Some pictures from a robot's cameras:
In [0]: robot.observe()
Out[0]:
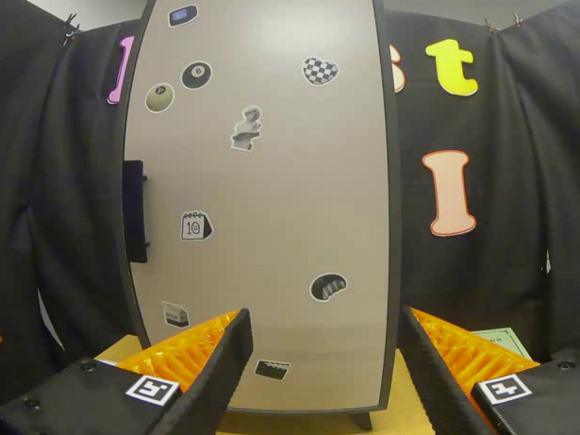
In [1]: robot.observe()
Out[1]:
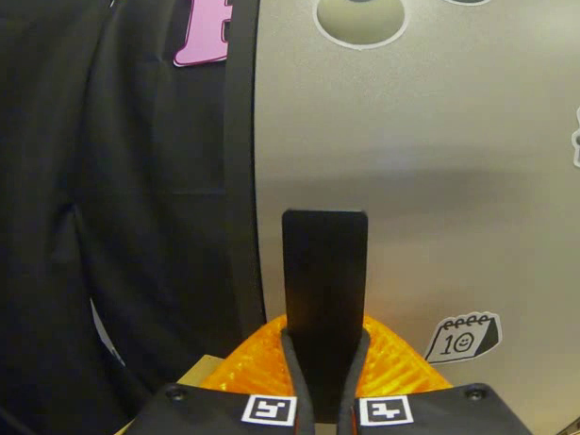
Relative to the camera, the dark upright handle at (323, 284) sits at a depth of 11 centimeters.
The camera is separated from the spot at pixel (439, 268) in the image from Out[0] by 90 centimeters.
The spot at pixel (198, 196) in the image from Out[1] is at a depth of 43 centimeters.
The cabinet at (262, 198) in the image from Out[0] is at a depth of 38 centimeters.
